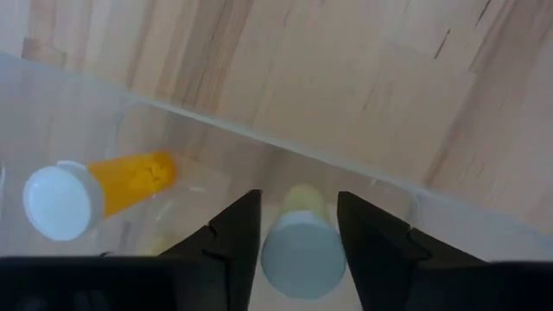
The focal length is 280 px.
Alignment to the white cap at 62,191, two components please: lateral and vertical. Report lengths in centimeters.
8.1 left, then 1.4 up
